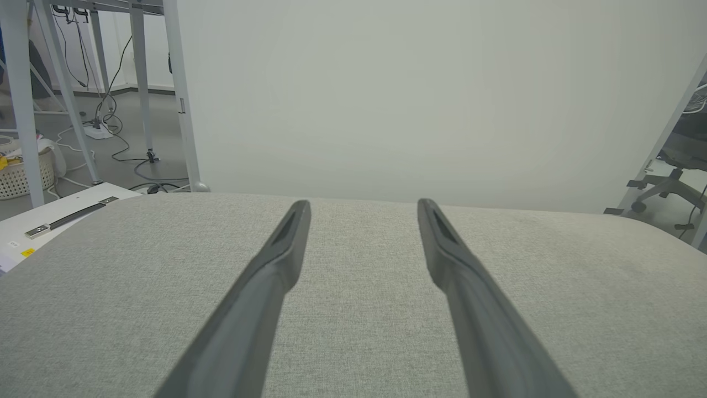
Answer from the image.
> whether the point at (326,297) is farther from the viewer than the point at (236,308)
yes
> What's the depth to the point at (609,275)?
33.6 cm
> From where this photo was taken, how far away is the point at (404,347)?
21.6 cm
